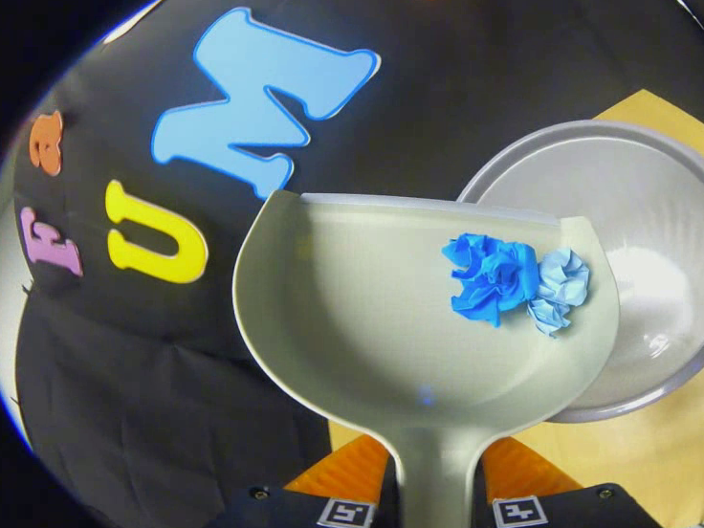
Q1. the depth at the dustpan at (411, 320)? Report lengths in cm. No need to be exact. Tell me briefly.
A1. From the lens, the dustpan at (411, 320) is about 16 centimeters away.

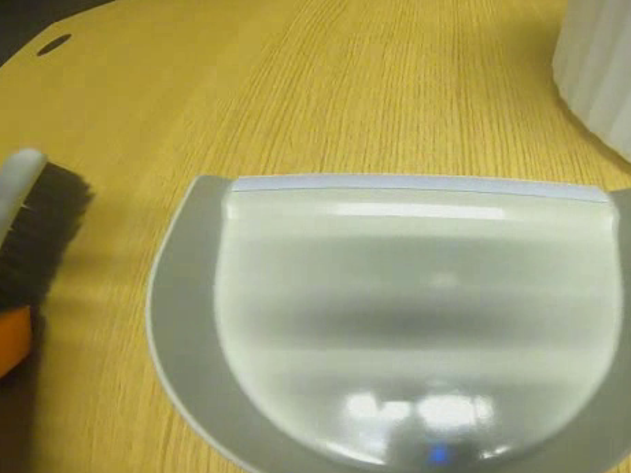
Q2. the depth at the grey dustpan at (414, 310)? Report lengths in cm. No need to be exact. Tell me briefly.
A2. From the lens, the grey dustpan at (414, 310) is about 16 centimeters away.

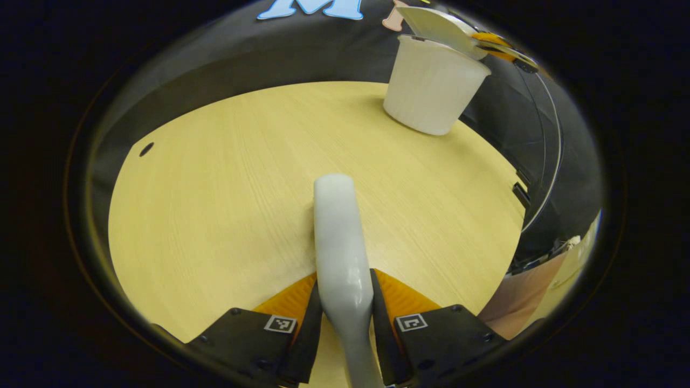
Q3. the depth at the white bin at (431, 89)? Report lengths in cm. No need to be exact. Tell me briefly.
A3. From the lens, the white bin at (431, 89) is about 20 centimeters away.

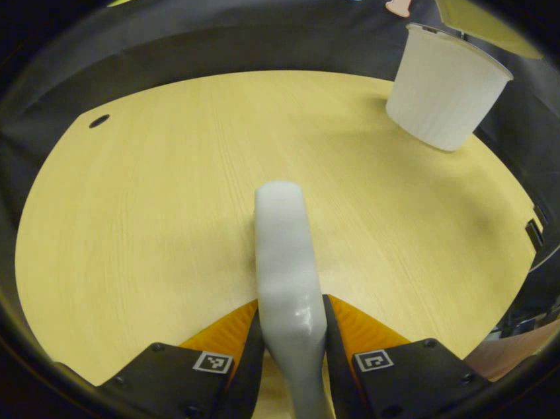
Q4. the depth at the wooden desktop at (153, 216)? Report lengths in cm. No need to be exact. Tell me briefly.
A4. From the lens, the wooden desktop at (153, 216) is about 19 centimeters away.

